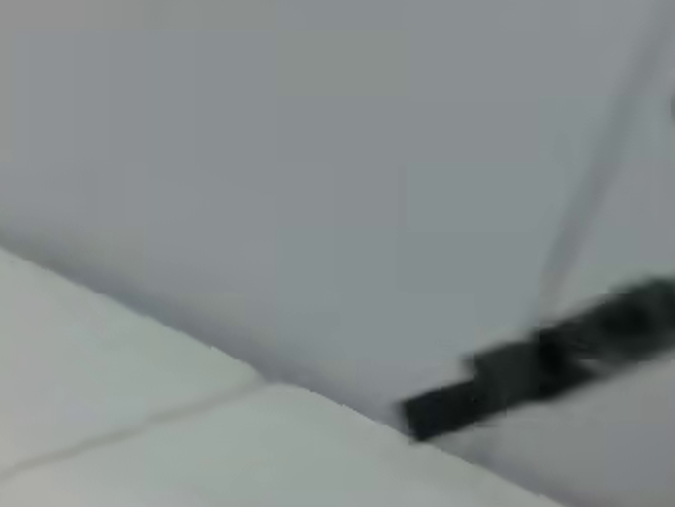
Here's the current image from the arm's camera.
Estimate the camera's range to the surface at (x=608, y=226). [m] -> around 0.891 meters
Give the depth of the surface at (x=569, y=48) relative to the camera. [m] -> around 0.896 meters
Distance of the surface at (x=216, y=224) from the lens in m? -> around 0.984 meters
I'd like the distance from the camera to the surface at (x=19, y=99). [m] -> around 1.032 meters
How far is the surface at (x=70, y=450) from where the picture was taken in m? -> around 0.682 meters
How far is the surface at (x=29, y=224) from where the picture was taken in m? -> around 1.036 meters
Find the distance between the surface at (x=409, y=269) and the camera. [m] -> around 0.937 meters
